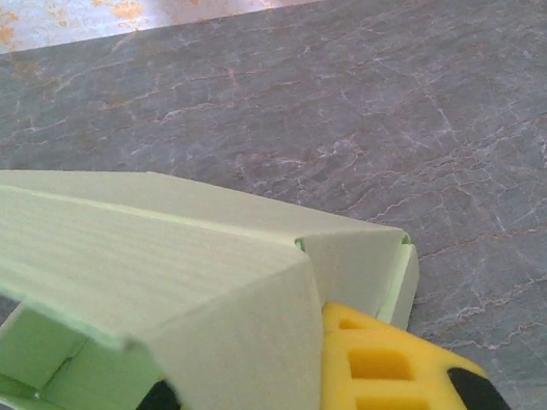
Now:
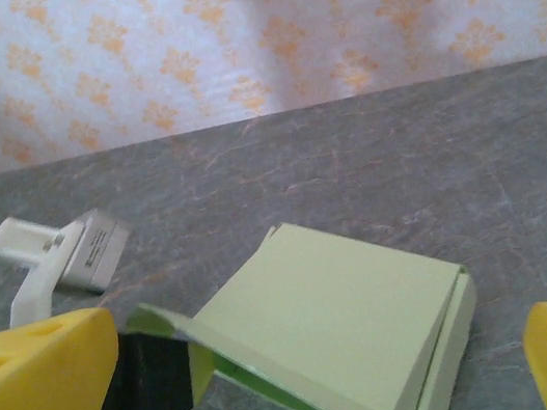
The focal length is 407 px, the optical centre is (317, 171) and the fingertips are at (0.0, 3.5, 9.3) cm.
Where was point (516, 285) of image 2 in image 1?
[466, 232]
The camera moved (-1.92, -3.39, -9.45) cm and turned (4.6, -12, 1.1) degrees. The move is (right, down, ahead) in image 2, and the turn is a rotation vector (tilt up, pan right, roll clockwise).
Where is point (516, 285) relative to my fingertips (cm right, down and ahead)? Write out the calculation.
Match in image 1: (466, 232)
Lens distortion: small
Without the rotation = (466, 232) rotated by (-4.6, 12, -1.1) degrees = (578, 271)
Parallax in x = 578 - 516 = 62 px
Pixels from centre = 578 - 317 = 261 px
Depth = (focal length * move right - pixels from centre * move ahead) / parallax = (407 * (-1.92) - 261 * (-9.45)) / 62 = (-781.44 - (-2466.45)) / 62 = 1685.01 / 62 = 27.2 cm
Right of the camera ≈ 13.5 cm
Down from the camera ≈ 7.8 cm
Offset = (right, down, depth) - fingertips = (13.5, 7.8, 27.2) - (0.0, 3.5, 9.3) = (13.5, 4.3, 17.9) cm
Between the fingers? no
